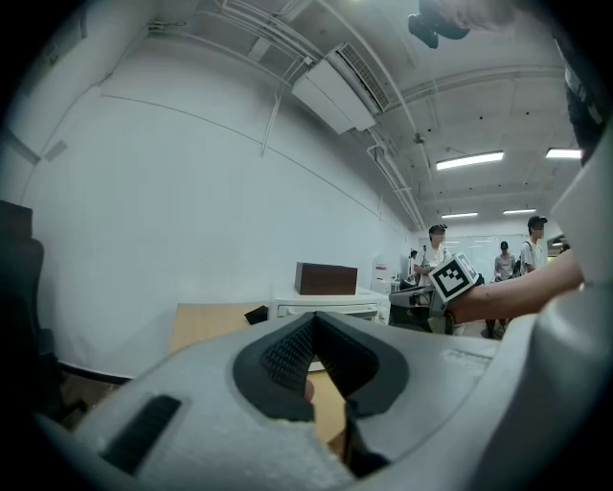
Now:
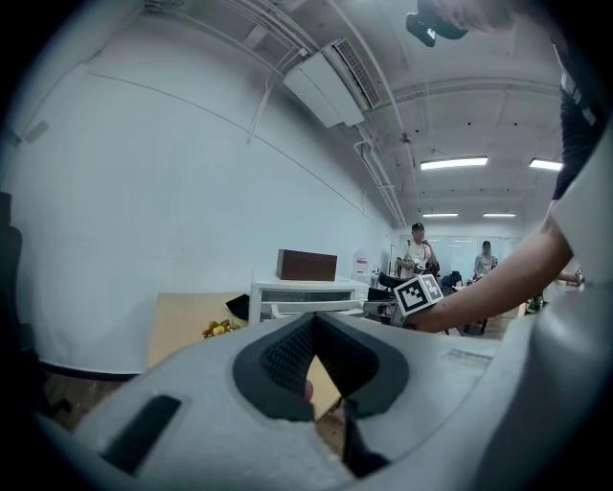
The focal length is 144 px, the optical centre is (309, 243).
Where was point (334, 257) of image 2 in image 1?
[354, 269]
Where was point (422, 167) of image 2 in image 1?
[438, 167]
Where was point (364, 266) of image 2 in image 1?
[383, 272]
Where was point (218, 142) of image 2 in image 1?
[233, 155]
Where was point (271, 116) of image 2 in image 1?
[283, 127]
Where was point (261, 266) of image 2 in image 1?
[279, 278]
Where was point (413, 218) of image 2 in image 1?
[431, 220]
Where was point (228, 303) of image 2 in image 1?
[247, 315]
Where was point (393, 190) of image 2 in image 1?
[409, 192]
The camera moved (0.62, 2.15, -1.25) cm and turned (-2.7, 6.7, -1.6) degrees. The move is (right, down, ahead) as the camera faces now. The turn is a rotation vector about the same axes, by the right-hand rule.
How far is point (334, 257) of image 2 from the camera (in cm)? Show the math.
In image 1: (354, 269)
Lens distortion: small
Without the rotation = (354, 269) rotated by (2.7, -6.7, 1.6) degrees = (335, 262)
Parallax in y = 262 - 257 = 5 px, too small to triangulate
Estimated depth ~ 52.1 cm
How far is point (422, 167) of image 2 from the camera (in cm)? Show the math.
In image 1: (438, 167)
Lens distortion: too large to triangulate
Estimated depth ~ 198.7 cm
